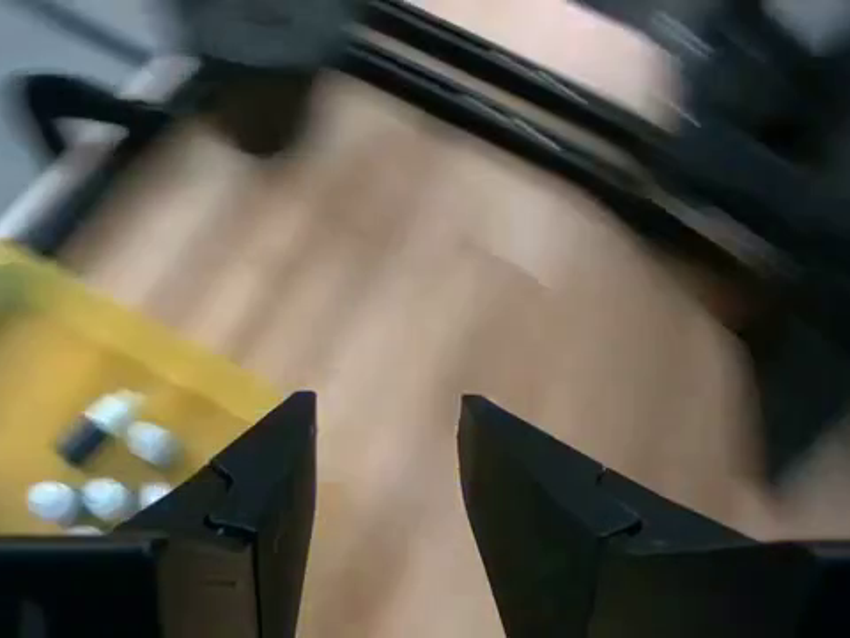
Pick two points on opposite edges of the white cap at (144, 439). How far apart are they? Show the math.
Actual span ≈ 3.0 cm
Endpoints: (127, 431), (178, 456)
Apparent span = √((178 - 127)² + (456 - 431)²) = 57 px
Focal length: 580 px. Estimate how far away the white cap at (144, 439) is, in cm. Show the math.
Depth = focal length · actual span / apparent span = 580 · 3.0 / 57 = 30.5 cm
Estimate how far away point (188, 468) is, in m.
0.31
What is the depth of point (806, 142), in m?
0.31
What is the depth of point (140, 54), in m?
1.48
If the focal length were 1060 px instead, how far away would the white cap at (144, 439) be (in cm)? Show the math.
Depth = focal length · actual span / apparent span = 1060 · 3.0 / 57 = 55.8 cm
